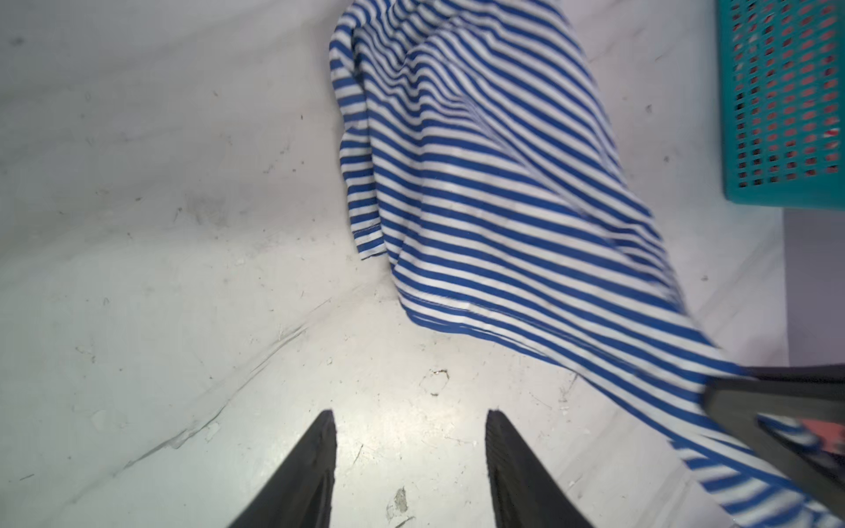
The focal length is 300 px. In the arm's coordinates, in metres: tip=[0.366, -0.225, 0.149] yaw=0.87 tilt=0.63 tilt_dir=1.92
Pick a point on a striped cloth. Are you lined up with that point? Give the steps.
Striped cloth: pixel (506, 218)
Where the gripper would land if lowered vertically: (352, 349)
Error right in the picture: about 0.073 m
Error up in the picture: about 0.077 m
Picture right, in the arm's axes = (cos(yaw), sin(yaw)) = (cos(0.87), sin(0.87)) = (0.645, 0.764)
Picture up, in the arm's axes = (-sin(yaw), cos(yaw)) = (-0.764, 0.645)
Move = error right * picture right + error up * picture up = 0.073 * (0.645, 0.764) + 0.077 * (-0.764, 0.645) = (-0.012, 0.105) m
Goal = tip + move = (0.366, -0.225) + (-0.012, 0.105) = (0.354, -0.120) m
Length of the move = sqrt((-0.012)^2 + 0.105^2) = 0.106 m
Lined up (within 0.02 m)? 0.106 >= 0.02, so no
